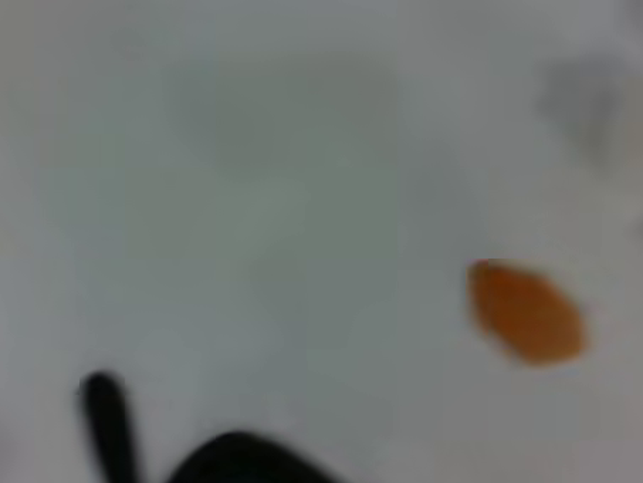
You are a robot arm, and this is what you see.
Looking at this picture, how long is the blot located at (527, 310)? Roughly 5.8cm
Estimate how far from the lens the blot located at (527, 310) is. Roughly 37.3cm
